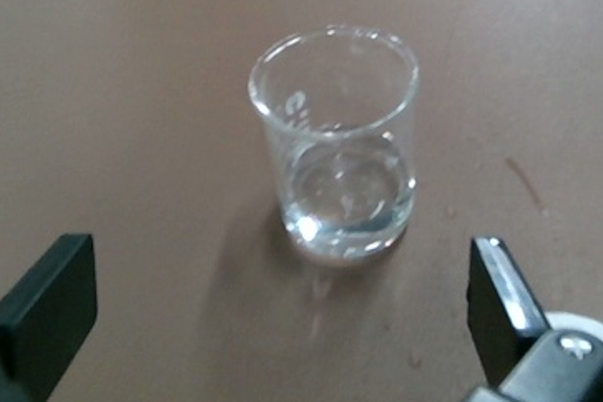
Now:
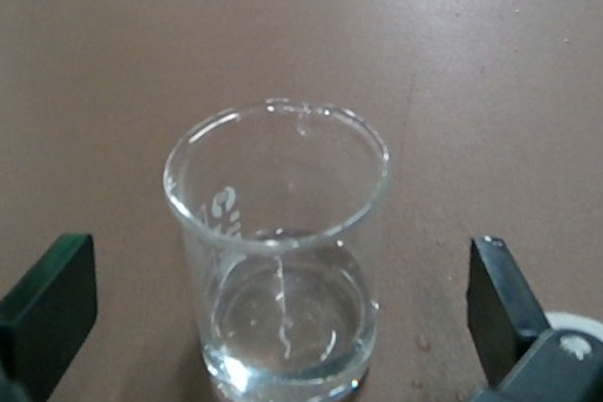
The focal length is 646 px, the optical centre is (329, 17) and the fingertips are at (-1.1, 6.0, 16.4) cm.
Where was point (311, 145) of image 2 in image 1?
[362, 60]
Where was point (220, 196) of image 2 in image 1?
[292, 99]
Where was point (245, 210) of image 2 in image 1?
[312, 108]
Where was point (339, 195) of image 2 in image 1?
[382, 97]
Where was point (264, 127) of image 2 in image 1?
[324, 47]
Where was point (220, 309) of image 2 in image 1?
[294, 182]
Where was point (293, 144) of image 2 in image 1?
[347, 60]
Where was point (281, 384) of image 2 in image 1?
[341, 236]
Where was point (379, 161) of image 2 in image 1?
[410, 75]
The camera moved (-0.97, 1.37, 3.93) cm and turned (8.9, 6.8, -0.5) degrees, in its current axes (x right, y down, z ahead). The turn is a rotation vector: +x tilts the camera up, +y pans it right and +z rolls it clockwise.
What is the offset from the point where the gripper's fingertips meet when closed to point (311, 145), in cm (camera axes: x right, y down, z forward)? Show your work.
In image 1: (362, 60)
Lens distortion: small
Without the rotation = (362, 60) rotated by (-8.9, -6.8, 0.5) degrees = (284, 163)
Disparity in x = 284 - 311 = -27 px
Pixels from centre = 284 - 329 = -45 px
Depth = (focal length * move right - pixels from centre * move ahead) / disparity = (646 * (-0.97) - (-45) * 3.93) / (-27) = (-626.62 - (-176.85)) / (-27) = -449.77 / (-27) = 16.7 cm
Right of the camera = (x - centre x) * depth / focal length = (311 - 329) * 16.7 / 646 = -0.5 cm
Down from the camera = (y - centre y) * depth / focal length = (145 - 17) * 16.7 / 646 = 3.3 cm
From the fingertips = (right, down, depth) - fingertips = (-0.5, 3.3, 16.7) - (-1.1, 6.0, 16.4) = (0.6, -2.7, 0.3) cm
If I closed now, would that point be between the fingertips? no
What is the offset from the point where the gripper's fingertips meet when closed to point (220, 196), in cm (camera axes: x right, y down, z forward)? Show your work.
In image 1: (292, 99)
Lens distortion: small, but there's too little parallax to triangulate reliably
Depth by eye ≈ 16.3 cm
Right of the camera = (x - centre x) * depth / focal length = (220 - 329) * 16.3 / 646 = -2.8 cm
Down from the camera = (y - centre y) * depth / focal length = (196 - 17) * 16.3 / 646 = 4.5 cm
From the fingertips = (right, down, depth) - fingertips = (-2.8, 4.5, 16.3) - (-1.1, 6.0, 16.4) = (-1.7, -1.5, -0.1) cm
If I closed now, would that point be between the fingertips? maybe
